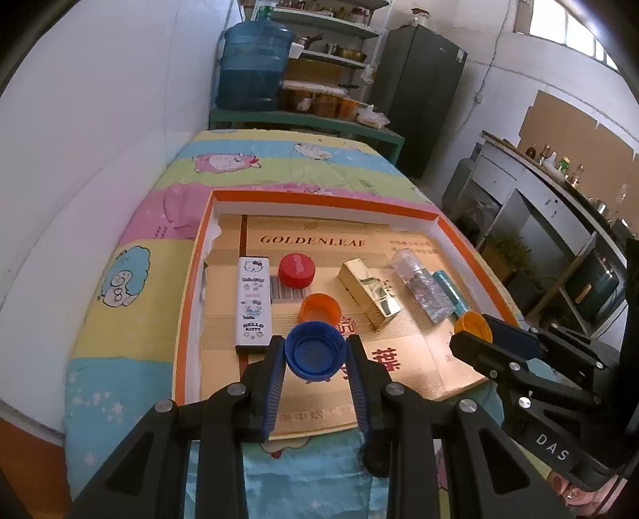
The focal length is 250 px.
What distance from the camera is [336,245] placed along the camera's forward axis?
0.25 meters

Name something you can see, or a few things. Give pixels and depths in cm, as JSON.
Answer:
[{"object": "white Hello Kitty box", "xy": [253, 302], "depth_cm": 16.7}, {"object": "blue cap", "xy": [314, 354], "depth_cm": 11.8}, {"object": "red cap", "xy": [296, 270], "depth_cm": 19.4}, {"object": "gold box", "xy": [370, 296], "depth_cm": 18.8}, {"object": "tray", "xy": [428, 218], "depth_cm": 31.1}]

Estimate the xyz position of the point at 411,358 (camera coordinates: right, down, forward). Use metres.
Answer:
(0.076, 0.064, 0.178)

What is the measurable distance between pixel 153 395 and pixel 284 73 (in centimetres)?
105.8

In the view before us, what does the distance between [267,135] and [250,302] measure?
52.5 cm

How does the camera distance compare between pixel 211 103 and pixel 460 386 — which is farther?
pixel 211 103

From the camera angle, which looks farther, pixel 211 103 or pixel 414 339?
pixel 211 103

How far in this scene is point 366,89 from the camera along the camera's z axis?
1.54 m

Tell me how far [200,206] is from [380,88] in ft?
6.87

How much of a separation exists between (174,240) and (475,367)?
273 mm

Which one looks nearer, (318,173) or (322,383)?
(322,383)

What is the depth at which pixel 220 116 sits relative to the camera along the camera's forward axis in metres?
0.70

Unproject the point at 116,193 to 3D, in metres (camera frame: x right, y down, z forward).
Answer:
(-0.223, -0.095, 0.193)

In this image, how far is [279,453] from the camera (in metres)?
0.11

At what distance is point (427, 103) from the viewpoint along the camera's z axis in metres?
1.51

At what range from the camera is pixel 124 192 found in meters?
0.21

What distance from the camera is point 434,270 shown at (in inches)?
10.39

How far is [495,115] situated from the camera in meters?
1.25
